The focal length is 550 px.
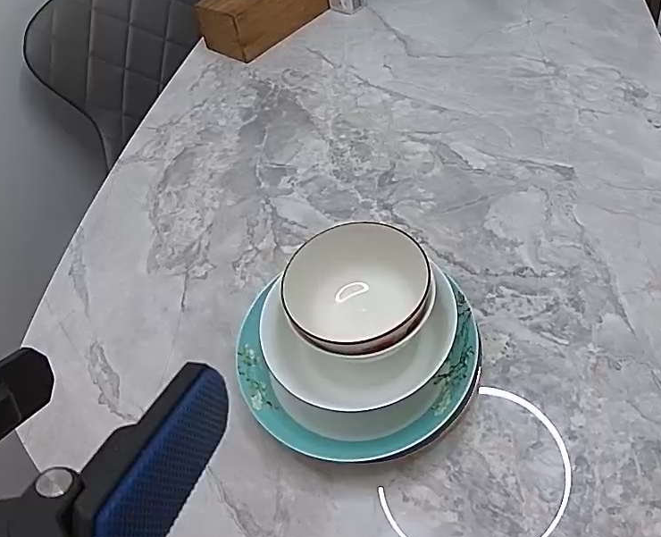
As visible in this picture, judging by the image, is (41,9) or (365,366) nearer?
(365,366)

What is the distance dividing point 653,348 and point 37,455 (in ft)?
2.03

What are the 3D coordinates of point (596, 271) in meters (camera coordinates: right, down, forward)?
(0.255, 0.006, 0.486)

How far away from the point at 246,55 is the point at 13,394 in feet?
2.51

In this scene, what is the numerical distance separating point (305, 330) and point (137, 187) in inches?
16.18

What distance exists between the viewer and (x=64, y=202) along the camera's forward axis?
46.59 inches

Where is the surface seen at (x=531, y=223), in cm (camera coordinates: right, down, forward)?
(20.5, -4.5, 53.6)

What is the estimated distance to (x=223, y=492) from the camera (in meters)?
0.45

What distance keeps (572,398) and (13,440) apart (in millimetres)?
1138

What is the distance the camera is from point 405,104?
26.98 inches

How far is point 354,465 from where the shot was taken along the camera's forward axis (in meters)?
0.44

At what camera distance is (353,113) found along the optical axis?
693 mm

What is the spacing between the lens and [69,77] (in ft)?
3.18

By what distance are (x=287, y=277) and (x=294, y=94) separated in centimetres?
40.1

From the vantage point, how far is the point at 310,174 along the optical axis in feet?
2.11

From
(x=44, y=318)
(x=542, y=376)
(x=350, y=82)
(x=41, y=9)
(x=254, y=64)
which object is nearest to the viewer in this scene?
(x=542, y=376)

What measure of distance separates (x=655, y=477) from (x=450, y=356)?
0.20 metres

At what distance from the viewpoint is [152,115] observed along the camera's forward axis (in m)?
0.79

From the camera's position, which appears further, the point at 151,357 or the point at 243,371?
the point at 151,357

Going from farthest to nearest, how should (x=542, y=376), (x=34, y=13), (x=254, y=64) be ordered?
(x=34, y=13) > (x=254, y=64) > (x=542, y=376)

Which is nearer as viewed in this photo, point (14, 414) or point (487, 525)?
point (14, 414)

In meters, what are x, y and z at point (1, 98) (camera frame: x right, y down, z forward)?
(-0.696, -0.312, 0.942)

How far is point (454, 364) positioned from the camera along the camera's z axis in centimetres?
41.1
